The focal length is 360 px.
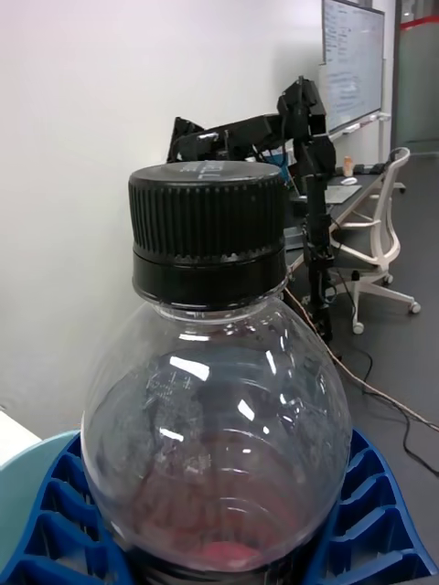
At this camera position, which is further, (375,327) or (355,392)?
(375,327)

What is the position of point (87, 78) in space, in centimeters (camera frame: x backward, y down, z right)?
(-145.1, -89.2, -52.9)

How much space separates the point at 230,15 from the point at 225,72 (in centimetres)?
32.5

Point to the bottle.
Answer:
(216, 403)

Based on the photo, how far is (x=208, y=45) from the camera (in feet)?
6.546

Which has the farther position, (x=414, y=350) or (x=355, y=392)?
(x=414, y=350)

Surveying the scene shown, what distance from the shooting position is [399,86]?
17.525ft

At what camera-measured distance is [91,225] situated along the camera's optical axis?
1568 mm

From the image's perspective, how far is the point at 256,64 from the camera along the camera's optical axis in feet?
7.856

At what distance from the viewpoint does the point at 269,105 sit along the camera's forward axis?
258.9cm

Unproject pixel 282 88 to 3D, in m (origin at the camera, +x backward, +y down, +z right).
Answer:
(-2.712, -1.584, 0.500)

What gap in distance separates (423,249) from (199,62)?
219.5 cm

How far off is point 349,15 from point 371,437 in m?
3.169

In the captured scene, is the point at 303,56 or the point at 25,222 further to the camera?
the point at 303,56

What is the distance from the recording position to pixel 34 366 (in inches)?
57.25

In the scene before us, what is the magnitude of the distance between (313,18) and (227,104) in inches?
61.14

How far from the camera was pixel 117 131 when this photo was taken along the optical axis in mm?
1604

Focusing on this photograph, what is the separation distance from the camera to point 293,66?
280.0 centimetres
